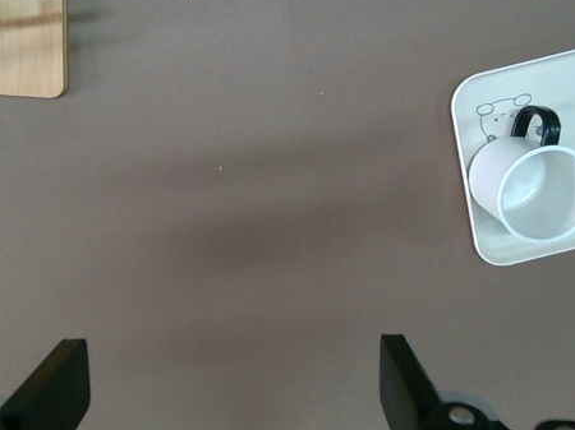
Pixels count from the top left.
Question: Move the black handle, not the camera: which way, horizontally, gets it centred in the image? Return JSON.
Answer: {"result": "left"}

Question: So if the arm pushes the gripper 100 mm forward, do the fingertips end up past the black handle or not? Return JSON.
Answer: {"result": false}

